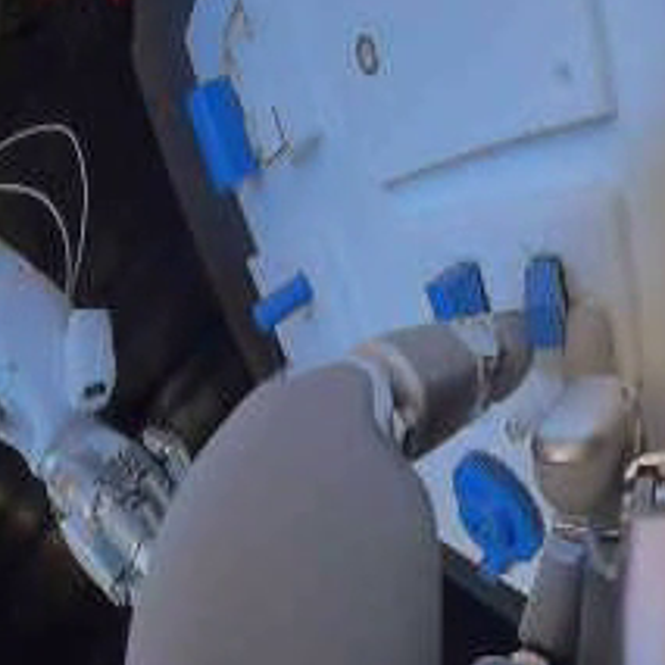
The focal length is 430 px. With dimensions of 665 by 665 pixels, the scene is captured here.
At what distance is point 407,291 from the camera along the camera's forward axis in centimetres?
21.1

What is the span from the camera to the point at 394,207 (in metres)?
0.194

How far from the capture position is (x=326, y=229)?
10.00 inches

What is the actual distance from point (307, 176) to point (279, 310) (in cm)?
7.2

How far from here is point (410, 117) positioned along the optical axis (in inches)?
6.23

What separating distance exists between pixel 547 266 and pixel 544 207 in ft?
0.054

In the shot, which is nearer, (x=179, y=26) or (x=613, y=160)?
(x=613, y=160)

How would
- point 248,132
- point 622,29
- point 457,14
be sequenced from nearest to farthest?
point 622,29
point 457,14
point 248,132

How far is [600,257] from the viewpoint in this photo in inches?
4.64

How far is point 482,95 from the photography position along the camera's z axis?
0.422 feet

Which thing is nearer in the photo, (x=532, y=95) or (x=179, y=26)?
(x=532, y=95)

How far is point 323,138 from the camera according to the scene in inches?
8.56

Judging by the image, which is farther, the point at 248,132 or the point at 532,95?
the point at 248,132

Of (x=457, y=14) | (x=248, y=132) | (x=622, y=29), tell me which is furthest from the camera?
(x=248, y=132)

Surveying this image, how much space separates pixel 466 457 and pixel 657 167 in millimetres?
161

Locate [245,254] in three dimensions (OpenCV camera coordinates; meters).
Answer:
(-0.082, -0.058, 0.406)

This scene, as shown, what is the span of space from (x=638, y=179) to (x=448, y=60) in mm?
71

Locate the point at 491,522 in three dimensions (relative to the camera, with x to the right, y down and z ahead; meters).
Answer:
(0.082, 0.082, 0.206)

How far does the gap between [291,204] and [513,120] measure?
0.174m

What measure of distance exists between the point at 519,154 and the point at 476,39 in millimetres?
35

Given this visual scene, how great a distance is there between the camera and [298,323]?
34.4cm

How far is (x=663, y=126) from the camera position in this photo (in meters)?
0.091

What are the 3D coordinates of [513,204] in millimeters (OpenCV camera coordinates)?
(61, -38, 140)
